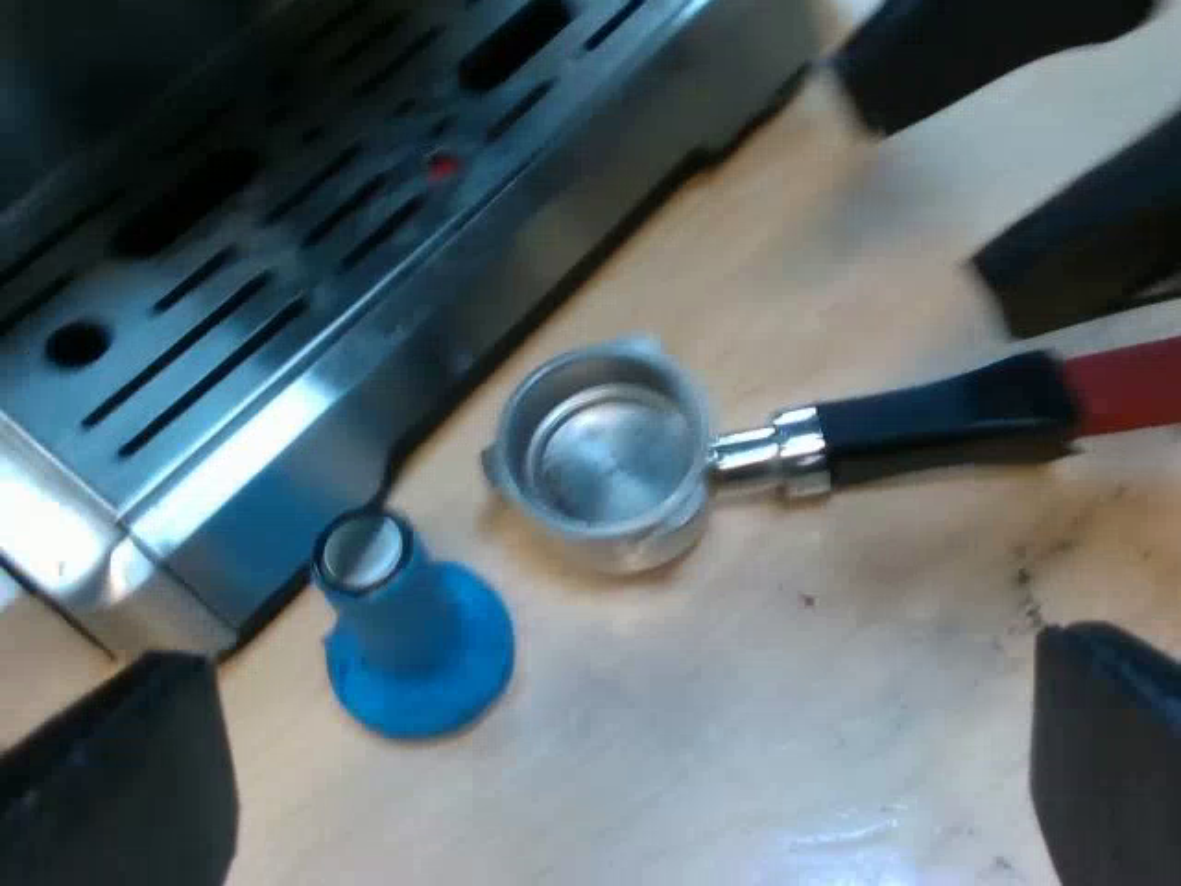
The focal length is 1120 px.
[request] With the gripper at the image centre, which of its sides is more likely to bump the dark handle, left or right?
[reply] right
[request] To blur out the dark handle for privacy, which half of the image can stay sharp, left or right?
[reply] left
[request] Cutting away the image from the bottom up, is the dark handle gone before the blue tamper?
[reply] no
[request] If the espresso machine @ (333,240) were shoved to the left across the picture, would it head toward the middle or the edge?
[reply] the edge
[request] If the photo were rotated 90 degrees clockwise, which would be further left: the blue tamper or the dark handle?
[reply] the blue tamper
